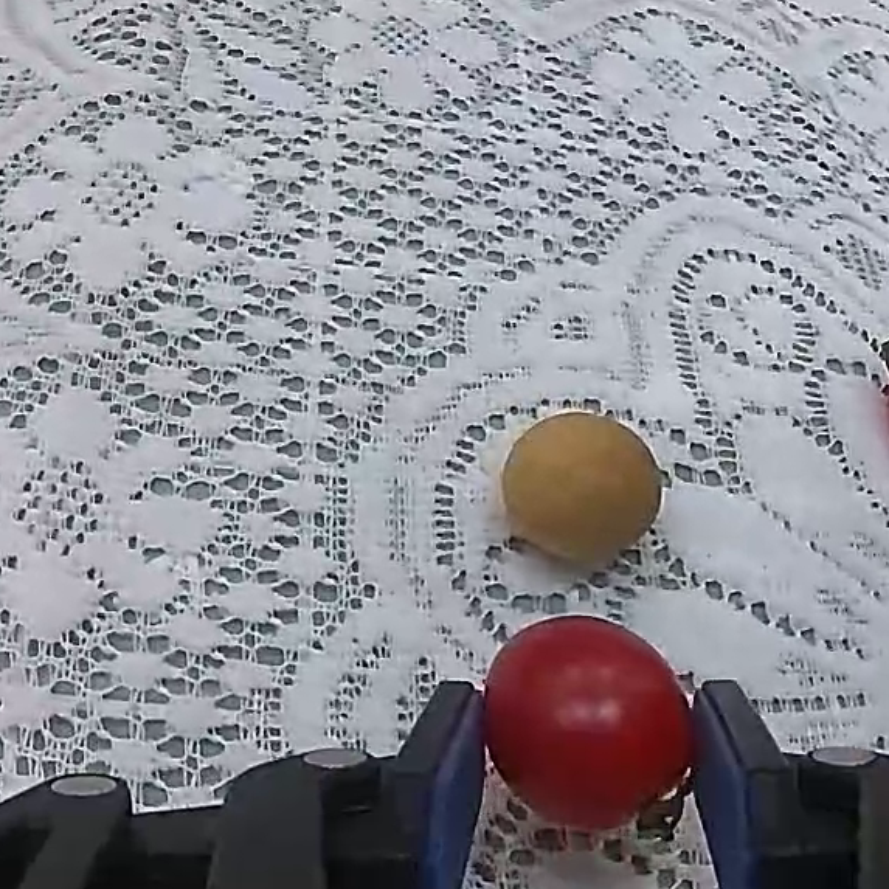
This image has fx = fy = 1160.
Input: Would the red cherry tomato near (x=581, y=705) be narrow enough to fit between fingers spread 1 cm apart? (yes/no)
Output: No
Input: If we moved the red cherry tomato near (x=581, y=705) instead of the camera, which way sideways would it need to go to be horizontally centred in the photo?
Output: left
